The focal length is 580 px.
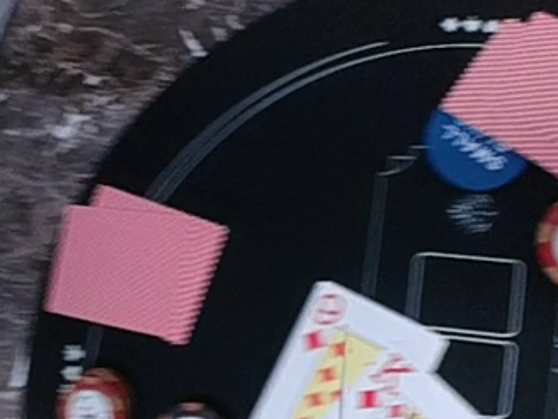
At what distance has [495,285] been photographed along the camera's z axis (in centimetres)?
23.6

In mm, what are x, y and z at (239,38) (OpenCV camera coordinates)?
(-23, -96, 319)

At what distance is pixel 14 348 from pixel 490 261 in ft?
0.907

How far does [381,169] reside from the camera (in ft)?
0.881

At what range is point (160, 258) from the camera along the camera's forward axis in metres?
0.299

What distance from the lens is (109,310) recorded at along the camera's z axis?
303 mm

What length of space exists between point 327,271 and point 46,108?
227mm

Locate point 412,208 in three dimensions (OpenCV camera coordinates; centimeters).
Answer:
(6.0, -0.1, 25.8)

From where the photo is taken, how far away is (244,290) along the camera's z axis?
0.278m

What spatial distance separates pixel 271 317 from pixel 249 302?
0.014 metres

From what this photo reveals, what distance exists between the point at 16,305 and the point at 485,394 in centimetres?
27.4

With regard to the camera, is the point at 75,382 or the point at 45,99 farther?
the point at 45,99

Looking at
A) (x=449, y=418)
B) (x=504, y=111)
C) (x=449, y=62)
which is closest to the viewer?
(x=449, y=418)

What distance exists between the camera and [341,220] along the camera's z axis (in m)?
0.269

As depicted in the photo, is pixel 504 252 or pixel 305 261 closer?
pixel 504 252

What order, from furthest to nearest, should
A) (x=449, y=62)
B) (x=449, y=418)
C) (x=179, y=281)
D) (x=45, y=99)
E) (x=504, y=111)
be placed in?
(x=45, y=99) → (x=179, y=281) → (x=449, y=62) → (x=504, y=111) → (x=449, y=418)

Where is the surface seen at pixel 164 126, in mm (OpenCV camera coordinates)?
(-64, -47, 321)

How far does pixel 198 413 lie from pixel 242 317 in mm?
51

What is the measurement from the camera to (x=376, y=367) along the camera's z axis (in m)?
0.245

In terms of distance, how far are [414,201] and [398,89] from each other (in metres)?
0.058

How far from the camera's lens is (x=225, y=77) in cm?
31.5

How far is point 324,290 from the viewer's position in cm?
26.3
